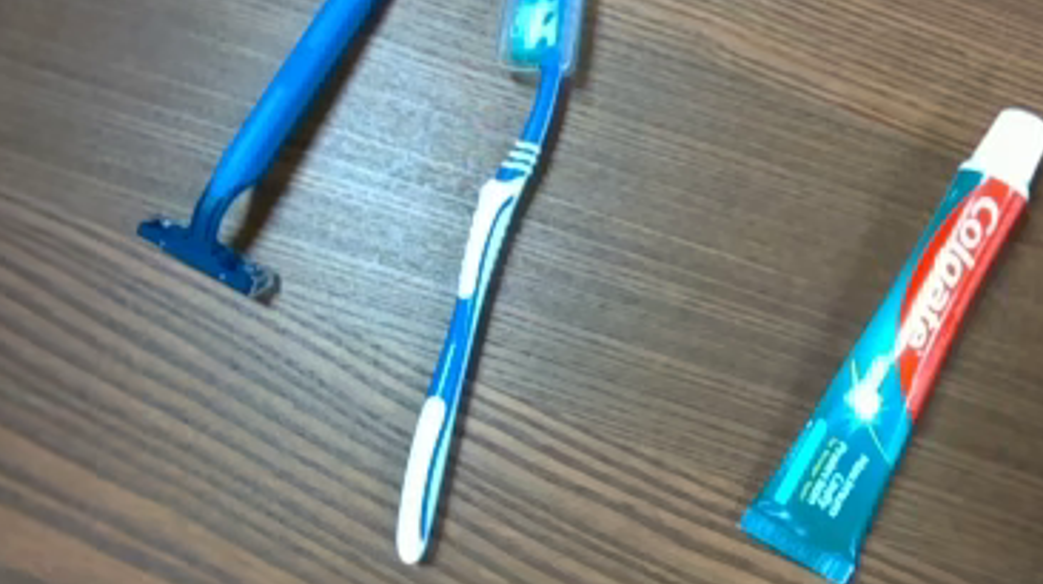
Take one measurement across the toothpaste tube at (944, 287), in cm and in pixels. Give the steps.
Actual size ≈ 14.3 cm
Endpoints: (791, 555), (1040, 120)
Size in the image = √((1040 - 791)² + (555 - 120)²) = 501 px
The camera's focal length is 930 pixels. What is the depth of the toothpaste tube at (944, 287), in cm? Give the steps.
Distance = focal length × actual size / size in the image = 930 × 14.3 / 501 = 26.5 cm
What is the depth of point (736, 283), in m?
0.281
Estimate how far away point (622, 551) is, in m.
0.275
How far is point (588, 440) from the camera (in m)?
0.278
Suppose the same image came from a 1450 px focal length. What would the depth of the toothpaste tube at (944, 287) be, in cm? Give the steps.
Distance = focal length × actual size / size in the image = 1450 × 14.3 / 501 = 41.4 cm
